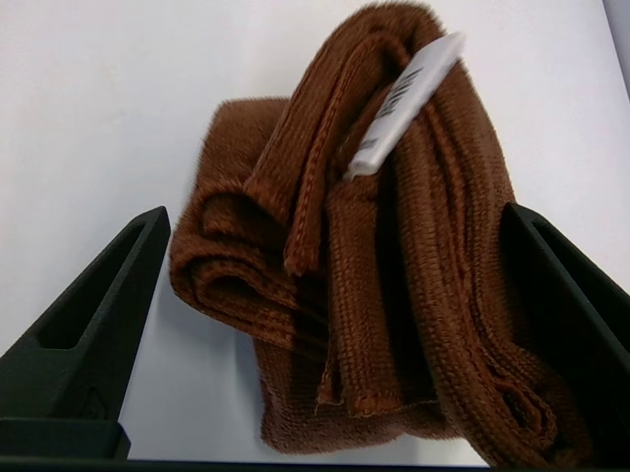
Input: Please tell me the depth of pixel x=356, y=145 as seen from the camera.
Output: 4.0 in
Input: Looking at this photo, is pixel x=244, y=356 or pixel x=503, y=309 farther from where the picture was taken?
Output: pixel x=244, y=356
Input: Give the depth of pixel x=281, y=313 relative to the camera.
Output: 4.1 in
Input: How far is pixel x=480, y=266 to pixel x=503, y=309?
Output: 0.5 in
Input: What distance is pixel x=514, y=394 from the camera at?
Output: 3.4 in
